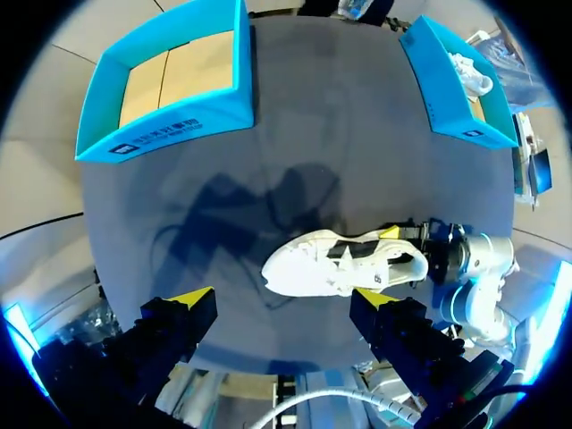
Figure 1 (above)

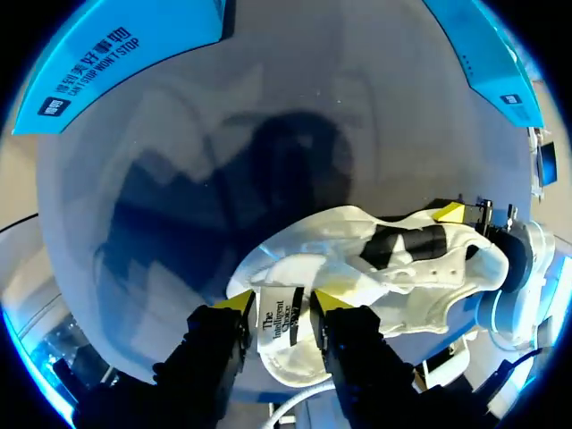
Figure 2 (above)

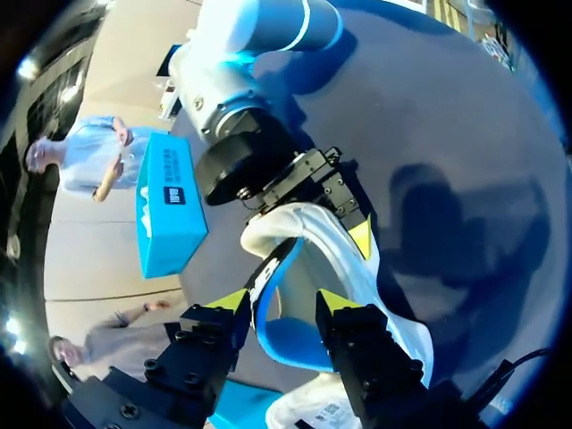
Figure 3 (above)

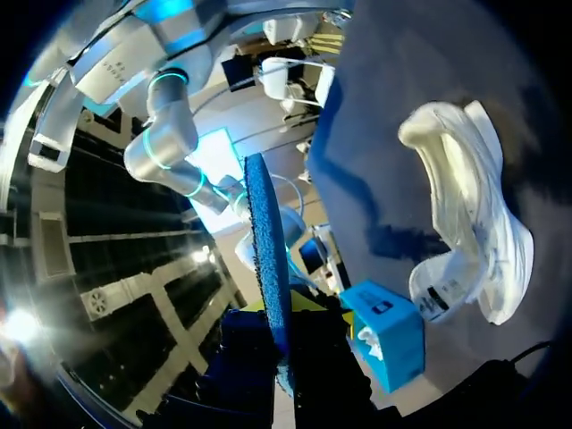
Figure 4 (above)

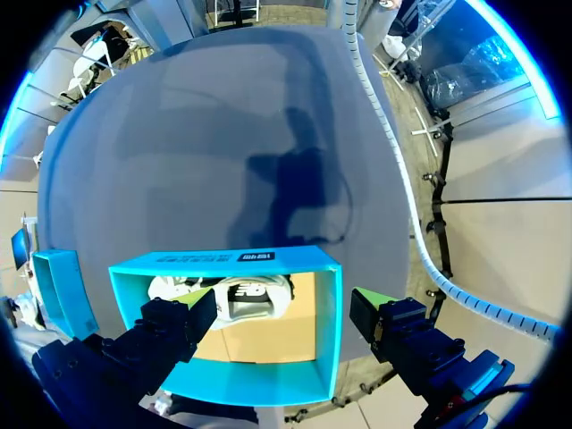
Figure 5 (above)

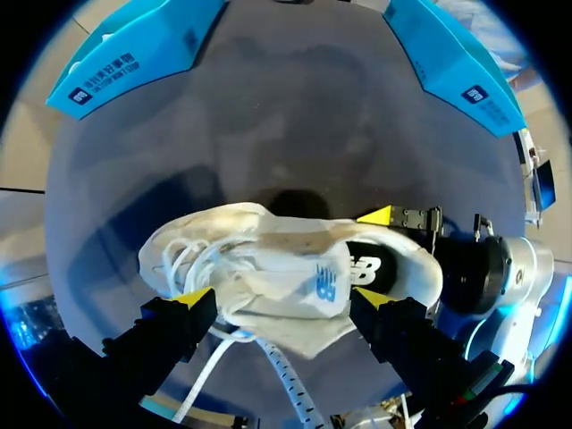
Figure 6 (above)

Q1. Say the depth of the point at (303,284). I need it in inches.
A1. 4.9 inches

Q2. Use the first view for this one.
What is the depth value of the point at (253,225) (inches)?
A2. 13.7 inches

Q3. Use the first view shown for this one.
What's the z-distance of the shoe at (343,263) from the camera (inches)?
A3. 10.8 inches

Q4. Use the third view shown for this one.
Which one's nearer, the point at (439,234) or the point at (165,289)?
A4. the point at (439,234)

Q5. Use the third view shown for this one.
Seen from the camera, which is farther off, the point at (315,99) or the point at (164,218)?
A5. the point at (164,218)

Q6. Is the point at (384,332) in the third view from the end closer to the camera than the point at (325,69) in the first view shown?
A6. no

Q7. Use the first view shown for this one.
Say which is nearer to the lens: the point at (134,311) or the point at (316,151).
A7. the point at (316,151)

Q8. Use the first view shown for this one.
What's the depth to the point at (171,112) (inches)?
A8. 7.4 inches

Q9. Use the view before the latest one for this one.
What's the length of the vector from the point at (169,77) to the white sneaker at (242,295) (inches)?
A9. 22.7 inches

